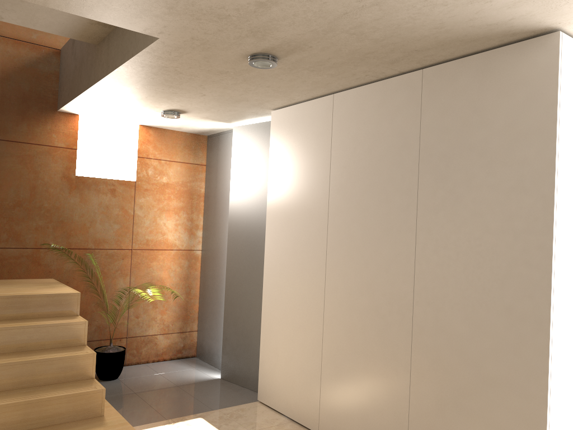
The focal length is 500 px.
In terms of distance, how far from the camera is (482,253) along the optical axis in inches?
103

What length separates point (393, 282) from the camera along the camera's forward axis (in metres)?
3.09

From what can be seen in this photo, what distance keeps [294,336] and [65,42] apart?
3.60m

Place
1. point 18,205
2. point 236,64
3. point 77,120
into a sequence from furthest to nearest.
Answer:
point 77,120
point 18,205
point 236,64

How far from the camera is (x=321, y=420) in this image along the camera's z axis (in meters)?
3.56

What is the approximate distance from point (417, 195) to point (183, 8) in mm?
1662

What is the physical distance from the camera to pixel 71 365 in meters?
3.42

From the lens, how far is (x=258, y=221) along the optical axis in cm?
464

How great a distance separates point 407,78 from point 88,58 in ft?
8.18

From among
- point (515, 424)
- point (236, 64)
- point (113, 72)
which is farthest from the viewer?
point (113, 72)

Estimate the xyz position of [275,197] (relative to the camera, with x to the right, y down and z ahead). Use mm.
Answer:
(-96, -148, 4168)

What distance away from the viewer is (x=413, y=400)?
2.93 meters

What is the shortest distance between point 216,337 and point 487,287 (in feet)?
11.0

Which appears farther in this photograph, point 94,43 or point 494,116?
point 94,43

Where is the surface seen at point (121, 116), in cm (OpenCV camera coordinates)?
(-162, -96, 487)

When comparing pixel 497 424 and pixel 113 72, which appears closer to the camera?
pixel 497 424

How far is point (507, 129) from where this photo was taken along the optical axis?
2.54 m

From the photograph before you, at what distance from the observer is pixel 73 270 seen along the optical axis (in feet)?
15.9

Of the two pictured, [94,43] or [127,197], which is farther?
[127,197]

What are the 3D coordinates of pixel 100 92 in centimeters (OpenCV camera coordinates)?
(-149, -98, 396)

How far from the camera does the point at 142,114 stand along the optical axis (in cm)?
472

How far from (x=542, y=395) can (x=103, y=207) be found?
13.7ft

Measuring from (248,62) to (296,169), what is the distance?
1173mm
